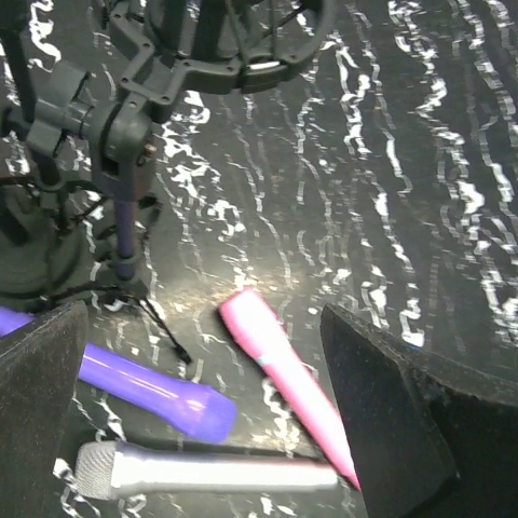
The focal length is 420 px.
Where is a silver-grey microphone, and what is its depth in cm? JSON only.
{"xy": [114, 469], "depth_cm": 34.4}
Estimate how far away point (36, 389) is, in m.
0.106
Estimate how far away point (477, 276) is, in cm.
49.5
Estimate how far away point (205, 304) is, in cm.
43.1
